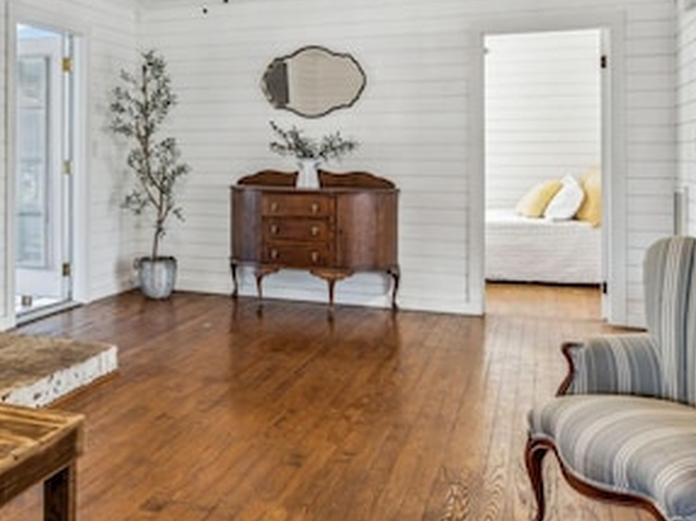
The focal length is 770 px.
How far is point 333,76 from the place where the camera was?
6.07 meters

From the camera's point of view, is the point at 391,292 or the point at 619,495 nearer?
the point at 619,495

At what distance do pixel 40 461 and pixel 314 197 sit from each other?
391 cm

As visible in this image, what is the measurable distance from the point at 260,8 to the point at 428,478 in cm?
431

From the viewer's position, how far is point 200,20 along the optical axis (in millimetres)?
6268

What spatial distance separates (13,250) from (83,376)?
1590 mm

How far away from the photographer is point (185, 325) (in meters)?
5.34

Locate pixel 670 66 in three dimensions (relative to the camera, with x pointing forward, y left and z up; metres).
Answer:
(5.48, -2.15, 1.34)

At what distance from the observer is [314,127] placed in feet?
20.3

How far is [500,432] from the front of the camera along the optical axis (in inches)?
143

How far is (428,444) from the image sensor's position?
3.45 m

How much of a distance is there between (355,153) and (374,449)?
10.6ft

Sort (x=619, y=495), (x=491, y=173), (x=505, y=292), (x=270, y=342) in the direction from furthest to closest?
(x=491, y=173), (x=505, y=292), (x=270, y=342), (x=619, y=495)

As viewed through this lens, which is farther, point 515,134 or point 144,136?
point 515,134

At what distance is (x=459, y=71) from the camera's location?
230 inches

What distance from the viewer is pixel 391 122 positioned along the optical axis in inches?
238

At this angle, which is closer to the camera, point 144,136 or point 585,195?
point 144,136

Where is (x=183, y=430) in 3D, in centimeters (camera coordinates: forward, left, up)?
(343, 74, -74)

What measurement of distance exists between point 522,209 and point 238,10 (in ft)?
12.1

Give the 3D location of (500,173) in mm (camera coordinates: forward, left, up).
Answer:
(8604, -1611, 977)

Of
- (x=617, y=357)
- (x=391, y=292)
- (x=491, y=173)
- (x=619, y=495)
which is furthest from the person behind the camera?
(x=491, y=173)

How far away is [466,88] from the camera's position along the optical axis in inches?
231

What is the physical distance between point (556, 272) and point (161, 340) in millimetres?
4094
